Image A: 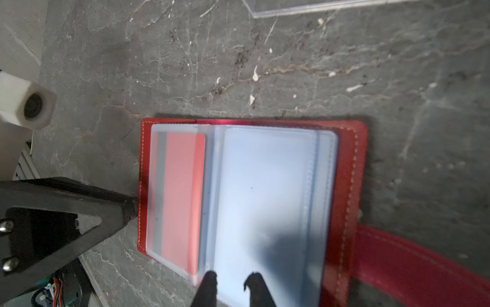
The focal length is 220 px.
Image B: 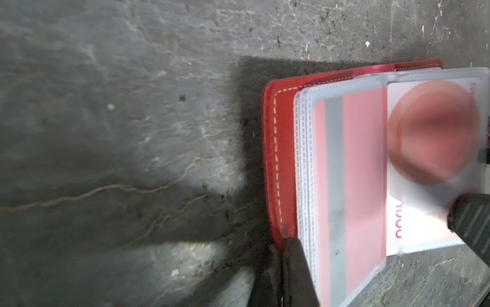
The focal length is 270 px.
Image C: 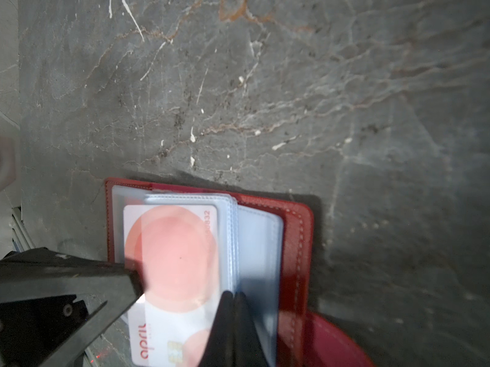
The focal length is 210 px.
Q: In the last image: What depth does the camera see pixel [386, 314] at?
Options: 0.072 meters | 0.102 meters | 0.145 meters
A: 0.072 meters
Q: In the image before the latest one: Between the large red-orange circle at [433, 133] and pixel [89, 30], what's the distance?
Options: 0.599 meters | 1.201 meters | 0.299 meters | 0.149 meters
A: 0.149 meters
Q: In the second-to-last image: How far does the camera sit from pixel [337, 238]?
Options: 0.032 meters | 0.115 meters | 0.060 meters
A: 0.115 meters
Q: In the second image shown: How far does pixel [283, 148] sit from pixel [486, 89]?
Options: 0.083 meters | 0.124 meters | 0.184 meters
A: 0.124 meters
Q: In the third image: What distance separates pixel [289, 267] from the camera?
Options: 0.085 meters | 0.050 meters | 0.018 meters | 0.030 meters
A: 0.085 meters
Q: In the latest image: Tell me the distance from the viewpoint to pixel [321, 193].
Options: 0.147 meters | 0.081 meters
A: 0.081 meters
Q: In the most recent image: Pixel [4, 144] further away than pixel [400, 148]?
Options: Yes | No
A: Yes
